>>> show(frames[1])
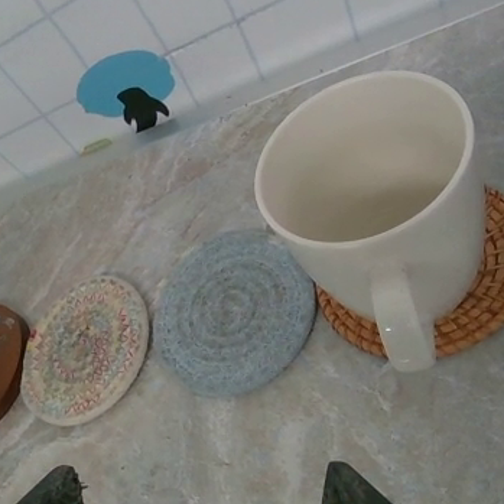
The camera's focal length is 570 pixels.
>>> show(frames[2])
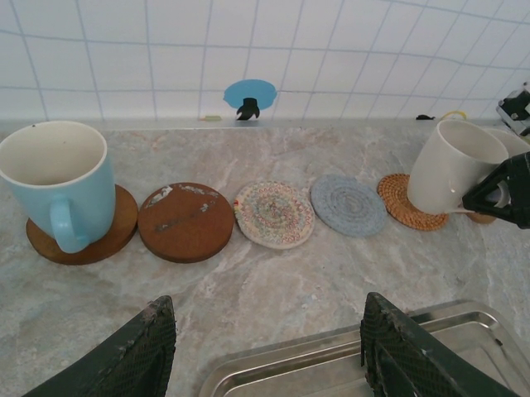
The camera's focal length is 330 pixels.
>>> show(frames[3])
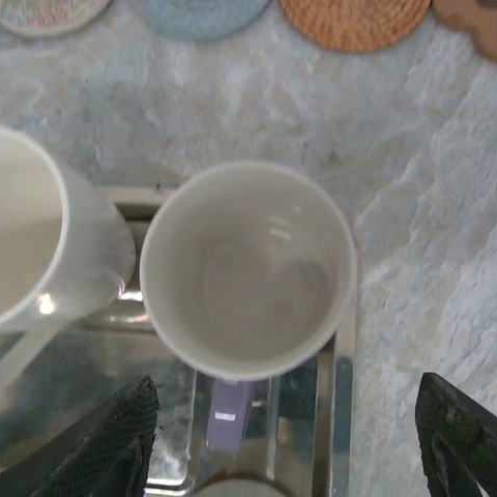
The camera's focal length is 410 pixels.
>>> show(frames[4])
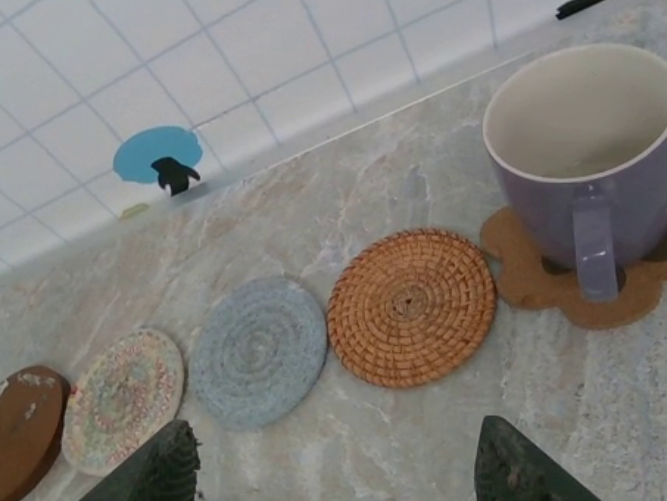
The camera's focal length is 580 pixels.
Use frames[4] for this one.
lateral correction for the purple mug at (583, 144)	right
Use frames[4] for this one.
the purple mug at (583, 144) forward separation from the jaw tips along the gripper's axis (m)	0.25
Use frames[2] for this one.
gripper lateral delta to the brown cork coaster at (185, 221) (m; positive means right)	-0.09
